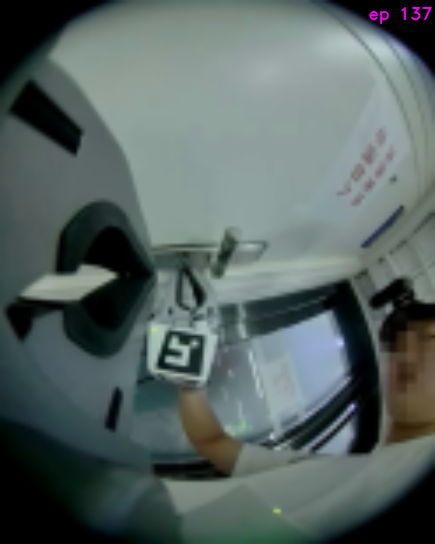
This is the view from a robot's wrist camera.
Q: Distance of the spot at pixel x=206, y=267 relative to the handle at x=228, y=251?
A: Approx. 13.6cm.
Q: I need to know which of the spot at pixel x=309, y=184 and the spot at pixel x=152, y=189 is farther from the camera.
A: The spot at pixel x=309, y=184.
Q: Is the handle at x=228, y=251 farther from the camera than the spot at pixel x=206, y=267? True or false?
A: False.
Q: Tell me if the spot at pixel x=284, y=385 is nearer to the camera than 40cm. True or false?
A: False.
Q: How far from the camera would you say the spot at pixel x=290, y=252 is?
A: Approx. 35.1cm.
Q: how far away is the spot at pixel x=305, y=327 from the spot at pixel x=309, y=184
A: Approx. 91.0cm.
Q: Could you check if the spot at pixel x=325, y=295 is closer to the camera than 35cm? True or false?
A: False.
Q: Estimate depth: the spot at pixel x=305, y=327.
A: Approx. 75.6cm.
